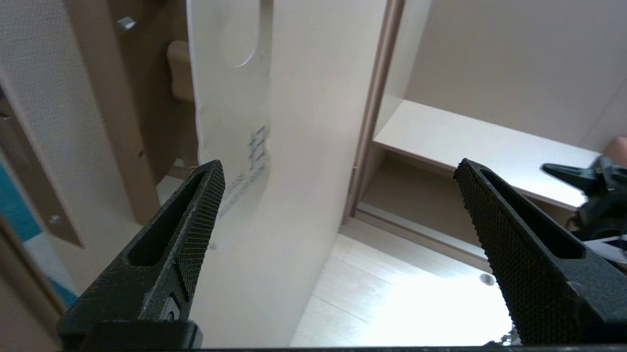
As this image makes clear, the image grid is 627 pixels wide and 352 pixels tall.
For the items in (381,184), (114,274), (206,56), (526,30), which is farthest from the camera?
(381,184)

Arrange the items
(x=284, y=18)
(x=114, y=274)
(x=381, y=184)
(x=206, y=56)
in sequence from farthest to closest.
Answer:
(x=381, y=184)
(x=284, y=18)
(x=206, y=56)
(x=114, y=274)

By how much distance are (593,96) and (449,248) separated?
73.6 cm

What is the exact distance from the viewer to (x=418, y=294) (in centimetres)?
116.1

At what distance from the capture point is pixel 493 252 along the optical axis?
0.326ft

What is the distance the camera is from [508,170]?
1101 millimetres

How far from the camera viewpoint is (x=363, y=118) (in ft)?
3.528

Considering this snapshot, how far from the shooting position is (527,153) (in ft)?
3.886

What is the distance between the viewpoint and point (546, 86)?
115.2 centimetres

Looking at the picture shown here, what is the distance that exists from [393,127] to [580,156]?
2.309 feet

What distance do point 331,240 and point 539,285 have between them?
116.4 centimetres

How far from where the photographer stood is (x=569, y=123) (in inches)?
46.65

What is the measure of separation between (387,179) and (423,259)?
436 millimetres

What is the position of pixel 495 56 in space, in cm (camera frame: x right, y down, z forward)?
(67.4, -45.1, 117.0)

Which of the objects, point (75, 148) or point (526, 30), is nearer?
point (75, 148)

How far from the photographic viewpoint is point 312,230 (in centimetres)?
84.3

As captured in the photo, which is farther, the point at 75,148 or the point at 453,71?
the point at 453,71

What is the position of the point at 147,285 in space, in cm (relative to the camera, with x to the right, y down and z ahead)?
(-3.5, 2.3, 6.8)

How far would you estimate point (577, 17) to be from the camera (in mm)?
1018

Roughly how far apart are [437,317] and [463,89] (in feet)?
2.884

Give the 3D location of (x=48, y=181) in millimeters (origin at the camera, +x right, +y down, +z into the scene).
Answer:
(-145, 2, 174)

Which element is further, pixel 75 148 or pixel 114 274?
pixel 75 148

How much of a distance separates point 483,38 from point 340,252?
37.77 inches
